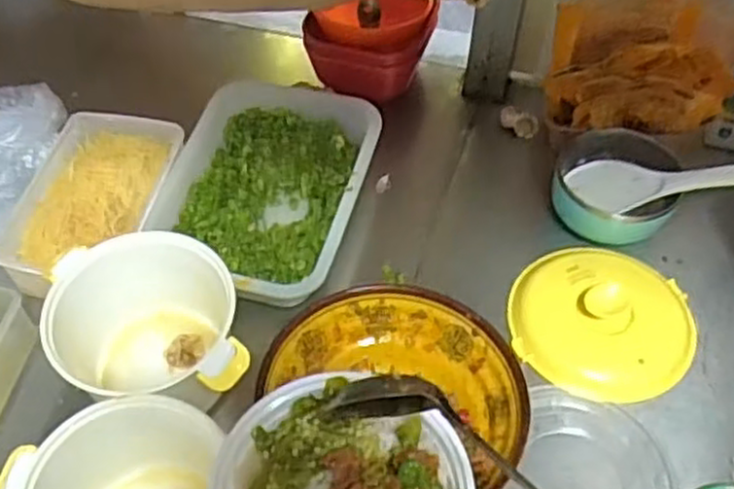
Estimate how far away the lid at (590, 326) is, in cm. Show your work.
Edges: (507, 325), (697, 326)
Physical size ~ 18.7 cm
Size in pixels = sqrt((697 - 507)**2 + (326 - 325)**2) = 190 px
Focal length ~ 750 px
Distance from the camera = focal length * physical size / size in pixels = 750 * 18.7 / 190 = 73.8 cm
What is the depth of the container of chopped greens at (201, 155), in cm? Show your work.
Edges: (330, 92), (244, 298)
Physical size ~ 25.2 cm
Size in pixels = sqrt((330 - 244)**2 + (298 - 92)**2) = 223 px
Distance from the camera = focal length * physical size / size in pixels = 750 * 25.2 / 223 = 84.8 cm
